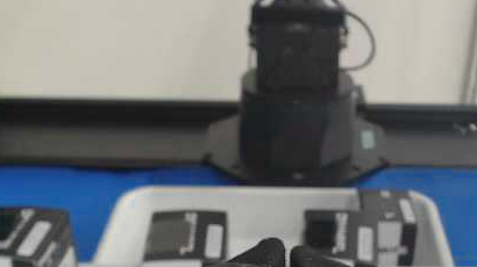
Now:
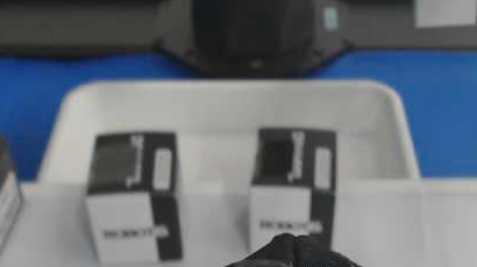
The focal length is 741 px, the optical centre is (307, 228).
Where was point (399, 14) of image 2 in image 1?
[433, 139]
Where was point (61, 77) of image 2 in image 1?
[115, 185]
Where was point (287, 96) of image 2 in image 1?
[328, 202]
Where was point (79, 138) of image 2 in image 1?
[130, 235]
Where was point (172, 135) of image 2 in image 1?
[224, 213]
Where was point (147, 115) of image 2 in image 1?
hidden
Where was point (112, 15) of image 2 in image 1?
[164, 135]
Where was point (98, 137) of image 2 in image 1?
[154, 214]
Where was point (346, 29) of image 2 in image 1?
[382, 149]
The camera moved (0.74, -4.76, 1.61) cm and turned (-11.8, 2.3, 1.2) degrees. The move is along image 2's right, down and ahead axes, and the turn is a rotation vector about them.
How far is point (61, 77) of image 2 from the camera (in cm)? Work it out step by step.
Same point in image 1: (115, 185)
Lens distortion: small
Without the rotation = (115, 185) rotated by (11.8, -2.3, -1.2) degrees = (73, 31)
Parallax in y = 31 − 77 = -46 px
Pixels from centre = 31 − 228 = -197 px
Depth = (focal length × move down − pixels from centre × move ahead) / parallax = (741 × (-4.76) − (-197) × 1.61) / (-46) = (-3527.16 − (-317.17)) / (-46) = -3209.99 / (-46) = 69.8 cm
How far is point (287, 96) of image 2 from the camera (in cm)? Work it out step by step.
Same point in image 1: (328, 202)
Lens distortion: small
Without the rotation = (328, 202) rotated by (11.8, -2.3, -1.2) degrees = (296, 46)
Parallax in y = 46 − 96 = -50 px
Pixels from centre = 46 − 228 = -182 px
Depth = (focal length × move down − pixels from centre × move ahead) / parallax = (741 × (-4.76) − (-182) × 1.61) / (-50) = (-3527.16 − (-293.02)) / (-50) = -3234.14 / (-50) = 64.7 cm
